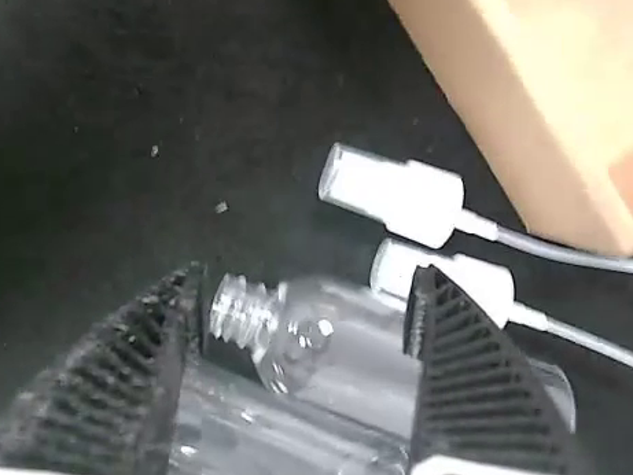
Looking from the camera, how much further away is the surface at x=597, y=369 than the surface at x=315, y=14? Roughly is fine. 37 millimetres more distance.
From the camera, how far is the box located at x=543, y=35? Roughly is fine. I'd estimate 207 millimetres.
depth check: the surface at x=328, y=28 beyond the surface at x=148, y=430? yes
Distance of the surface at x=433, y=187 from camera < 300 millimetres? yes
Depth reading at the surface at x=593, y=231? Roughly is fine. 172 millimetres from the camera.
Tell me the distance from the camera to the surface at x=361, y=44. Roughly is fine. Roughly 203 millimetres from the viewpoint.
